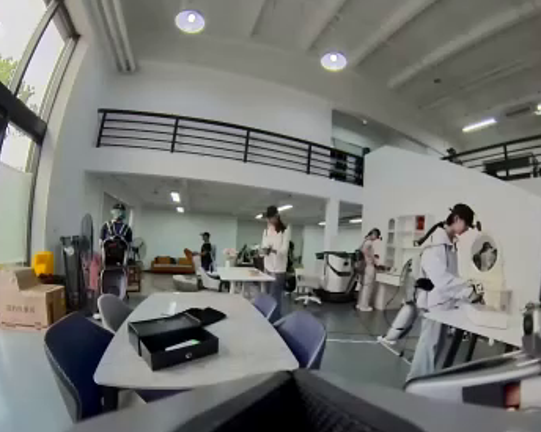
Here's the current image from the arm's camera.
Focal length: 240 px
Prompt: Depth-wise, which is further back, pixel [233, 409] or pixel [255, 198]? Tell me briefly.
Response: Pixel [255, 198], by depth.

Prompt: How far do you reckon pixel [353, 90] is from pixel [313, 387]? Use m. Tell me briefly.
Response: 6.68 m

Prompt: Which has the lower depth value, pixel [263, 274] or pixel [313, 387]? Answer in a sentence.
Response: Pixel [313, 387] is in front.

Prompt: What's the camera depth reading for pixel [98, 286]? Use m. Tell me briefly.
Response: Looks like 2.98 m.

